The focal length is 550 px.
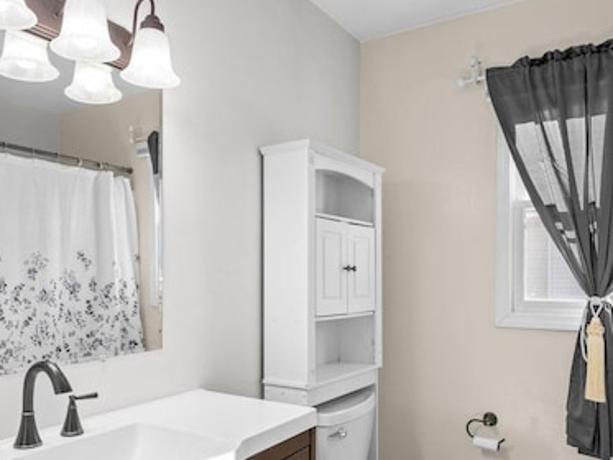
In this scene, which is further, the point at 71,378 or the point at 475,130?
the point at 475,130

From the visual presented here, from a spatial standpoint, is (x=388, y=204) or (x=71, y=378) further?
(x=388, y=204)

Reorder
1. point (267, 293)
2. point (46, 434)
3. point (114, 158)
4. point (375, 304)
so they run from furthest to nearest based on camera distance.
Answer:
point (375, 304), point (267, 293), point (114, 158), point (46, 434)

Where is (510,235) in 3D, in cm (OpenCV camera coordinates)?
(92, 3, 254)

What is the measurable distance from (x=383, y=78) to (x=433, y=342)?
1.37 m

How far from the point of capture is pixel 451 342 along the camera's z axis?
8.65 feet

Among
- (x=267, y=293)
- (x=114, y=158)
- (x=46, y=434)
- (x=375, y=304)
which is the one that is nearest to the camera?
(x=46, y=434)

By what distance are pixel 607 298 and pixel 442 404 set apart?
34.5 inches

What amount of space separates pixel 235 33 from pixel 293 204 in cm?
67

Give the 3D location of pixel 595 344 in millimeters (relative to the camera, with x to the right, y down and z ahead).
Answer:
(1120, 448, 2171)

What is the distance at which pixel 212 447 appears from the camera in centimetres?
121

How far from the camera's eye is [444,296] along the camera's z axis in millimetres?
2673

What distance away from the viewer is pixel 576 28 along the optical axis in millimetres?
2493

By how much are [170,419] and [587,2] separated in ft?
7.78

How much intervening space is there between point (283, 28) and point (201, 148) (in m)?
0.80

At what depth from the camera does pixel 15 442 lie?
3.86 feet

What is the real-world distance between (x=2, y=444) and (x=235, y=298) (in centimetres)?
95

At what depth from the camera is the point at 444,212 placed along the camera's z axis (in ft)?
8.89

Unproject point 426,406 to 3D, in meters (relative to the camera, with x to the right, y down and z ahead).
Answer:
(0.58, 0.87, 2.67)

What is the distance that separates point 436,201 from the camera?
2739 mm

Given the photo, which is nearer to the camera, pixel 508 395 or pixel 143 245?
pixel 143 245

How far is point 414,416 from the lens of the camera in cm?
270

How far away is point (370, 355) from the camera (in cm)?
251
